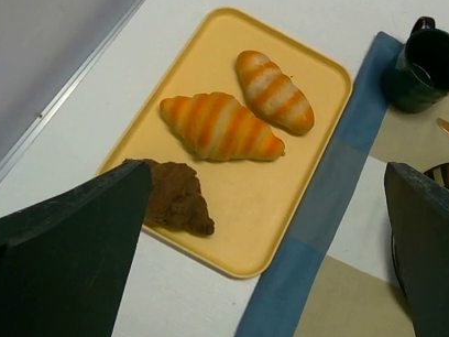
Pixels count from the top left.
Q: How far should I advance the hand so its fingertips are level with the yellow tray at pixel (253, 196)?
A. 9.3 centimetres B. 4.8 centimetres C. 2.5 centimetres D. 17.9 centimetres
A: D. 17.9 centimetres
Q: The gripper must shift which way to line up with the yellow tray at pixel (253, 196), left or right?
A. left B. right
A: A. left
